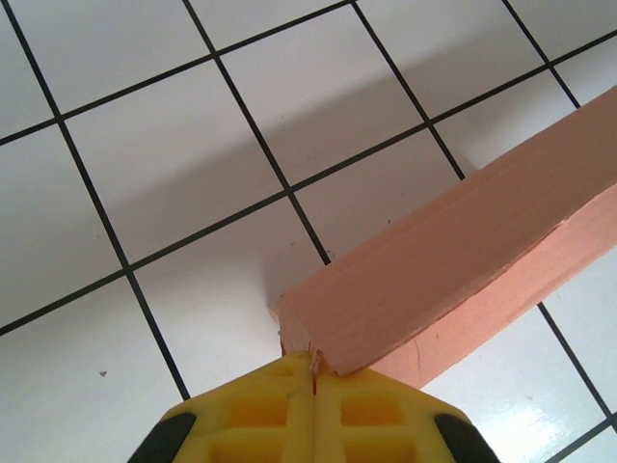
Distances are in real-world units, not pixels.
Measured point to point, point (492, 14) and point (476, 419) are 26 cm apart.
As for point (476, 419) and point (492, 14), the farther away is point (492, 14).
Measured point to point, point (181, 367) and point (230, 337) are 3 cm apart.
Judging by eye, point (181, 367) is 20 cm from the camera.
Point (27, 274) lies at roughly 20 cm from the camera.
